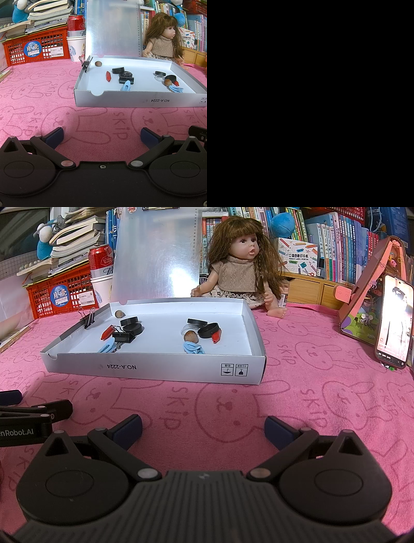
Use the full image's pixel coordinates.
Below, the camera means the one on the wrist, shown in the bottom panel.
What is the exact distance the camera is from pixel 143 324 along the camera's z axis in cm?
34.4

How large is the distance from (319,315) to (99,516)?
0.541m

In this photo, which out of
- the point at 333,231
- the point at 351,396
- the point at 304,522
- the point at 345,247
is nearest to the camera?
the point at 304,522

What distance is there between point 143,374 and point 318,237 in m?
0.574

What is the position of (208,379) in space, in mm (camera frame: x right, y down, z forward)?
(4, 8, 201)

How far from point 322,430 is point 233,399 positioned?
94mm

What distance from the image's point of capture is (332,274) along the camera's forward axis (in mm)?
422

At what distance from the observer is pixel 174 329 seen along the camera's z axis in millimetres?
321

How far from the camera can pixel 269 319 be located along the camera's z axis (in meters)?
0.374

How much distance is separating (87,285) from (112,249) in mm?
138

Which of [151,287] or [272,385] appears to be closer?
[272,385]

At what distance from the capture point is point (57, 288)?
469mm

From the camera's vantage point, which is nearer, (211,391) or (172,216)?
(211,391)

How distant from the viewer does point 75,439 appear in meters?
0.072

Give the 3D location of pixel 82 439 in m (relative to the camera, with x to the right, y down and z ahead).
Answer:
(-0.058, 0.032, 0.074)

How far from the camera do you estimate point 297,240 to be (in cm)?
38.7

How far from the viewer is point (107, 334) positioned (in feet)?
0.984
